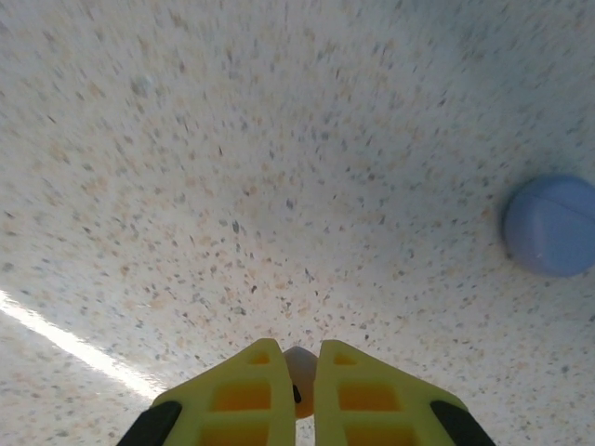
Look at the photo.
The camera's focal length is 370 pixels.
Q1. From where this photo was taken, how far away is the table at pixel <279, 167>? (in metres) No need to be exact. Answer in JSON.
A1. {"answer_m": 0.17}

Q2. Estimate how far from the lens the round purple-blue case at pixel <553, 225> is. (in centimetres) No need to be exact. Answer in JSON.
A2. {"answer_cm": 16}

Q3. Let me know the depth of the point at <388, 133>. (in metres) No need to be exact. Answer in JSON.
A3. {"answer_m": 0.17}

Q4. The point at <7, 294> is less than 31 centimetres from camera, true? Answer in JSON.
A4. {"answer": true}

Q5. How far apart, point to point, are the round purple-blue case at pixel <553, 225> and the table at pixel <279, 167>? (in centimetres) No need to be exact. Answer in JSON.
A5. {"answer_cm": 13}

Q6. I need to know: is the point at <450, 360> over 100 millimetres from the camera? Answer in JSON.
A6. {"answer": true}

